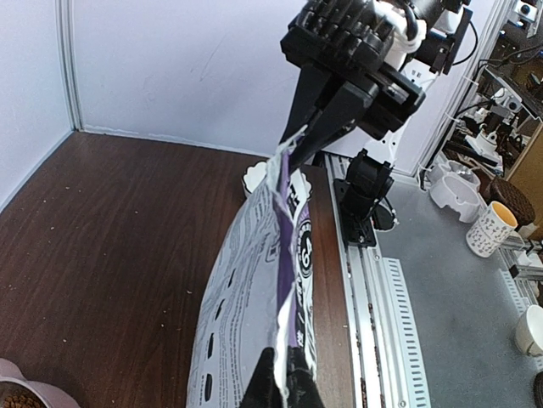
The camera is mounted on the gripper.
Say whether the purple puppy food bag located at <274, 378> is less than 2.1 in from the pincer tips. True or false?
true
